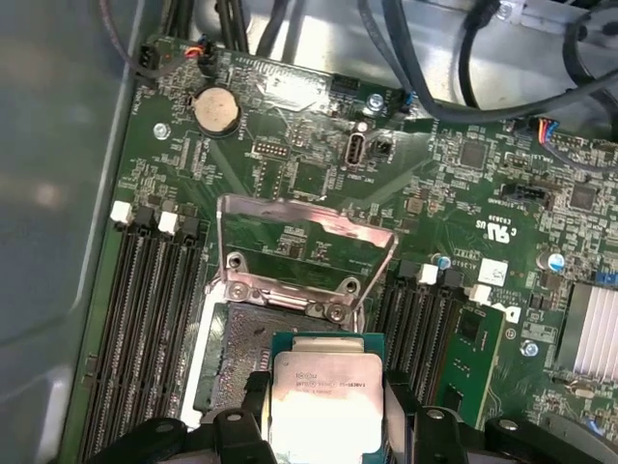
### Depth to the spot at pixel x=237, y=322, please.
Its depth is about 0.178 m.

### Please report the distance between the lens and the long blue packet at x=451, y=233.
I don't see any long blue packet in this image.

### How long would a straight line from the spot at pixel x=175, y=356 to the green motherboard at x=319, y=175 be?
0.109 m or so.

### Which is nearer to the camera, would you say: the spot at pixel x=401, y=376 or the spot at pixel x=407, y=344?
Closer: the spot at pixel x=401, y=376

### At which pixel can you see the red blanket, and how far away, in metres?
There isn't a red blanket in this view.

